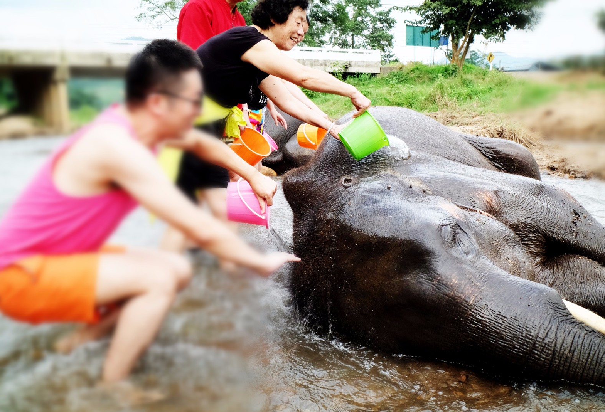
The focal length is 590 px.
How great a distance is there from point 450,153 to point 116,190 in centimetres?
545

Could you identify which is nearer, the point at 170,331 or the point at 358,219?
the point at 170,331

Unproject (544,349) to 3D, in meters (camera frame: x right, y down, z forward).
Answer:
(1.36, 0.81, 3.27)

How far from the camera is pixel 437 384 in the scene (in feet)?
11.6

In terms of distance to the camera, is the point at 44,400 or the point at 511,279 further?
the point at 511,279

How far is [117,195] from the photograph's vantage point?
0.98m

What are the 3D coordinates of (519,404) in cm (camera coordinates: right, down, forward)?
(121, 110, 324)

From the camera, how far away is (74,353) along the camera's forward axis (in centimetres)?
106

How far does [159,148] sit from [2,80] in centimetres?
31

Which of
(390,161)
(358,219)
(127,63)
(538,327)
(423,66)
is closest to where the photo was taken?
(127,63)

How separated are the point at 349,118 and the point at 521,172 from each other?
257 cm

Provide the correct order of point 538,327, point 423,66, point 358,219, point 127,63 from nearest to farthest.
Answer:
point 127,63 → point 538,327 → point 358,219 → point 423,66

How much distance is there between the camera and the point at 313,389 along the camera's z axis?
358cm

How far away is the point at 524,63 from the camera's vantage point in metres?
1.31

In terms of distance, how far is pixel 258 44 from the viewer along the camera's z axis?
3.24 metres

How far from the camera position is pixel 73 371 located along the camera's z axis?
3.53 feet

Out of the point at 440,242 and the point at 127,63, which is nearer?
the point at 127,63

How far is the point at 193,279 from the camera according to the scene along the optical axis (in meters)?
1.11

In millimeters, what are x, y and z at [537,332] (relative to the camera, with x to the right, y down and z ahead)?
(1329, 712, 3274)

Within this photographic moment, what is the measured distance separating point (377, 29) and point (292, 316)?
17.0 metres

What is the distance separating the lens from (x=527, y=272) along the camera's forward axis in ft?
14.6

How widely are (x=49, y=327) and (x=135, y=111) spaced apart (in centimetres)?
40

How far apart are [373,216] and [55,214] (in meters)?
3.04
